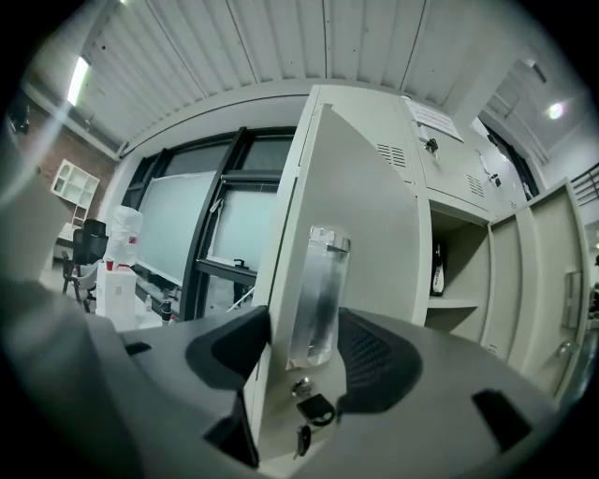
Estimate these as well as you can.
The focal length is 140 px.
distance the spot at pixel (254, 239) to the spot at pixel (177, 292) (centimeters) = 111.7
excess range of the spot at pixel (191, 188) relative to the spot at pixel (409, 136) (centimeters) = 104.9
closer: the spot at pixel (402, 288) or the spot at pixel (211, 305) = spot at pixel (402, 288)
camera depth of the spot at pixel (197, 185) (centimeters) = 131.9
